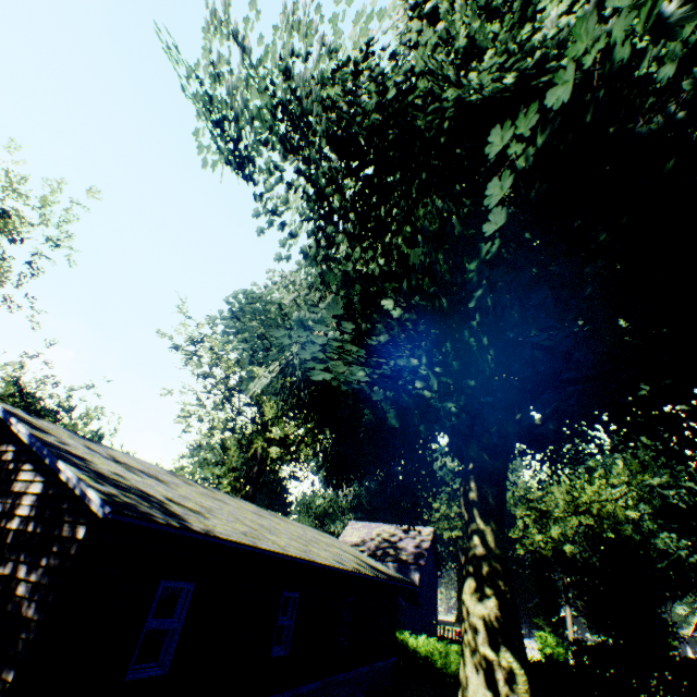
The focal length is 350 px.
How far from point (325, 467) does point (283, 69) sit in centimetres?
1603

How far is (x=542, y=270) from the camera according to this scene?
39.7 feet

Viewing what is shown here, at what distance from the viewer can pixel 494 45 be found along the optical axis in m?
6.24

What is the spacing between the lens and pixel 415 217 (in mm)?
12742

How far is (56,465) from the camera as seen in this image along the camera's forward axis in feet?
22.3

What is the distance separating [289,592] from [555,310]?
453 inches

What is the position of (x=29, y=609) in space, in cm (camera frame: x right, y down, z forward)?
(-525, 430, 574)

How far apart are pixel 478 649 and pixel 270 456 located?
22.2m

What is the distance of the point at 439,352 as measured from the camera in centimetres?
738

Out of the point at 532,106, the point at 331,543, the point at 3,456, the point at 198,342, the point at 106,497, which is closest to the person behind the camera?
the point at 532,106

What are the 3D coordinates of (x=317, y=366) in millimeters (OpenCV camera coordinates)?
(-830, 481, 9320)

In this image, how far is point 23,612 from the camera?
575cm

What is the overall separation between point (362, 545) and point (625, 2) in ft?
155

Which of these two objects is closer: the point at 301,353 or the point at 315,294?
the point at 301,353

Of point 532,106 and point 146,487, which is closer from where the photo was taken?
point 532,106

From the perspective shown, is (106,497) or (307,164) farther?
(307,164)

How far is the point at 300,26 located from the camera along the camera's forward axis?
6.82 metres

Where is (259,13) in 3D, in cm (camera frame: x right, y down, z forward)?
(-234, -883, 919)

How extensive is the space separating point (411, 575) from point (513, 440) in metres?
31.6

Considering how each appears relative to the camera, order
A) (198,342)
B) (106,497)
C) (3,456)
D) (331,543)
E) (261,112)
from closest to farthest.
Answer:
(106,497) < (261,112) < (3,456) < (331,543) < (198,342)

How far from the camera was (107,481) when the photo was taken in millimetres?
6914

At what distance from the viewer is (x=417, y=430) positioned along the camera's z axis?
14273 millimetres

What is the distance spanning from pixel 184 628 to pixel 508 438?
11762mm
